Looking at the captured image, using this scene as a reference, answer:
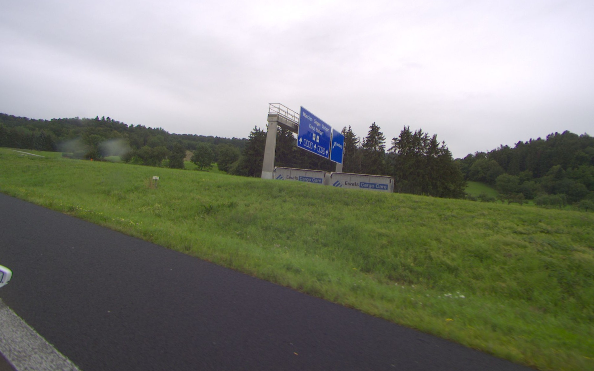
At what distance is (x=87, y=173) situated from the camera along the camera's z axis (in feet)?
68.5

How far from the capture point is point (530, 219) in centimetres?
1097

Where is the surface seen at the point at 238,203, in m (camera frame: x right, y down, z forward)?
(-2.51, 0.40, 12.93)

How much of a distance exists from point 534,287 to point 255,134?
7253 centimetres

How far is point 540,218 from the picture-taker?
11.3 meters

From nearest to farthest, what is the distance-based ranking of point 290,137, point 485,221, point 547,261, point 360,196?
point 547,261
point 485,221
point 360,196
point 290,137

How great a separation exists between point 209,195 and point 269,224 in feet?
18.6

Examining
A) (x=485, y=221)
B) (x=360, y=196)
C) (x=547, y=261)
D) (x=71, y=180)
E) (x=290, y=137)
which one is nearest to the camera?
(x=547, y=261)

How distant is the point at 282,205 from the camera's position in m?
12.6

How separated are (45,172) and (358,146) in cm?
6680

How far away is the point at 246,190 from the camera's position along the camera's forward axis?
15.7 meters

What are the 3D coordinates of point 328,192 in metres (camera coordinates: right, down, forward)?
(1.51, -0.07, 15.39)

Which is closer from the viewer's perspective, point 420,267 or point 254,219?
point 420,267

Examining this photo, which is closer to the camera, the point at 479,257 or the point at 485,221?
the point at 479,257

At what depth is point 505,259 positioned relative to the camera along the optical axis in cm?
733

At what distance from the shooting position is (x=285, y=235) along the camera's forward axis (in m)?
9.36

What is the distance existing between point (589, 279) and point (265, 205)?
387 inches

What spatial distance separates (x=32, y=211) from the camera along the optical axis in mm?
8683

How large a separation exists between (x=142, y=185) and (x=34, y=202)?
579cm

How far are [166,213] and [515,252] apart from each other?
11289mm

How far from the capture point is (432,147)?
76609 millimetres

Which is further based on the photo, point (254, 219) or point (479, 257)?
point (254, 219)

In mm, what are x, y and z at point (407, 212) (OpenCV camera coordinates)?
(4278, 689, 11954)
